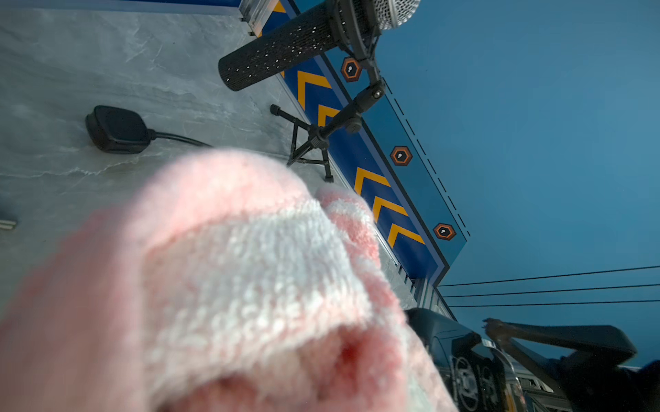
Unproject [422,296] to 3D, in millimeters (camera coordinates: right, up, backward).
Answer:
(254, -224, -589)

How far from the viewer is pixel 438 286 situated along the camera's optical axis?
0.624 m

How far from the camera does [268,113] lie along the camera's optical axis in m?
0.427

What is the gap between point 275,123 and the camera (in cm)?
43.0

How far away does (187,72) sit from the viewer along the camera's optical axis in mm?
342

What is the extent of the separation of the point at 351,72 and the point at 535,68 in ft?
0.971

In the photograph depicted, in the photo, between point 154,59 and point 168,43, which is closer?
point 154,59

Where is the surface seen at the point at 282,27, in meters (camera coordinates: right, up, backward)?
(-0.043, 0.178, -0.250)

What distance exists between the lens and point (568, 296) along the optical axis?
0.470 m

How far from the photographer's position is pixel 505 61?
35.3cm

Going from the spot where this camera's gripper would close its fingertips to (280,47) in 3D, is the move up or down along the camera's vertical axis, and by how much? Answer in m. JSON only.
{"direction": "up", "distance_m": 0.211}

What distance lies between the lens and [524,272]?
1.607ft

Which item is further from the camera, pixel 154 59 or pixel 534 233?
pixel 534 233

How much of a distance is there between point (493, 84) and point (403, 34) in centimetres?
16.8

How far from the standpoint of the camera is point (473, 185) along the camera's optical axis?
0.456m

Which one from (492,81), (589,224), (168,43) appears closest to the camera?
(168,43)

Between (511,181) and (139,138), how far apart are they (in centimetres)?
57.0

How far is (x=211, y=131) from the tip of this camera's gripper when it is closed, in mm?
327

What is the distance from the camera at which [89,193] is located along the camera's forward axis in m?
0.230

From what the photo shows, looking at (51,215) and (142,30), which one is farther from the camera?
(142,30)

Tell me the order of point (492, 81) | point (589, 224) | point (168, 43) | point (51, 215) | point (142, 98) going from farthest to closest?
point (589, 224)
point (492, 81)
point (168, 43)
point (142, 98)
point (51, 215)

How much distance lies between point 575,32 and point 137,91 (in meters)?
0.575

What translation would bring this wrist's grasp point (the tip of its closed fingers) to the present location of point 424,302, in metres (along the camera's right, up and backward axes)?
(0.259, -0.188, -0.490)

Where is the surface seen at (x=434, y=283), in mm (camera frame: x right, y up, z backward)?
(303, -207, -625)

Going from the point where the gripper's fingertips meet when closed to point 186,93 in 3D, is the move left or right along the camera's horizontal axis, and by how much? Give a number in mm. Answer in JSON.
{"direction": "left", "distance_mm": 195}

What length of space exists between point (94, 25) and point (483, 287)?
821mm

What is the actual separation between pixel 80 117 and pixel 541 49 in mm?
587
